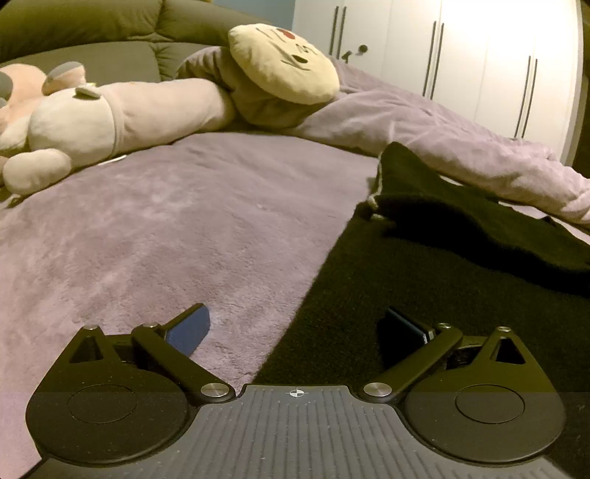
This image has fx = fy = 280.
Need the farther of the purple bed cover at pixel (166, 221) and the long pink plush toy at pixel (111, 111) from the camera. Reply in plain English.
Farther: the long pink plush toy
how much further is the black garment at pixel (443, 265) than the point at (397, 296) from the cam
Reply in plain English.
It's 1.2 in farther away.
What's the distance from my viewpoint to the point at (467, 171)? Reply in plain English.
Approximately 18.5 in.
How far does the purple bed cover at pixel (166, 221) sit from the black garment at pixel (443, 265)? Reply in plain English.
It's about 8.5 in.
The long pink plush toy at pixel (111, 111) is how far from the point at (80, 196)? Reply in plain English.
~6.4 in
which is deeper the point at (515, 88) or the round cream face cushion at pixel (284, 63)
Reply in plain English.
The point at (515, 88) is farther.
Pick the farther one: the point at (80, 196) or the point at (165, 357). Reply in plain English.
Looks like the point at (80, 196).
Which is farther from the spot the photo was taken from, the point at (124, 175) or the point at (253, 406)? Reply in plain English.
the point at (124, 175)
